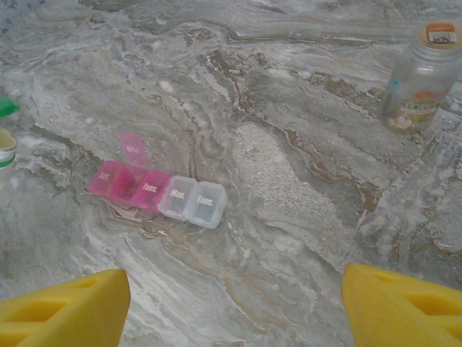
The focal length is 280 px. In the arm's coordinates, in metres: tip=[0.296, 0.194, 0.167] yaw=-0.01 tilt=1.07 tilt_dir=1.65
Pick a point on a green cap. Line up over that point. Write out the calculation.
Green cap: at (9, 108)
Going straight down, the gripper lands at: (267, 333)
Error right in the image ≈ -0.145 m
Error up in the image ≈ 0.116 m
Image right, in the arm's axes = (cos(yaw), sin(yaw)) = (cos(-0.01), sin(-0.01)) = (1.000, -0.010)
Image up, in the arm's axes = (-sin(yaw), cos(yaw)) = (0.010, 1.000)
Move = error right × image right + error up × image up = -0.145 × (1.000, -0.010) + 0.116 × (0.010, 1.000) = (-0.144, 0.117) m
Goal = tip + move = (0.296, 0.194) + (-0.144, 0.117) = (0.152, 0.311) m
Distance to move = √((-0.144)² + 0.117²) = 0.186 m
Lined up to begin with (within 0.02 m)? 0.186 ≥ 0.02, so no
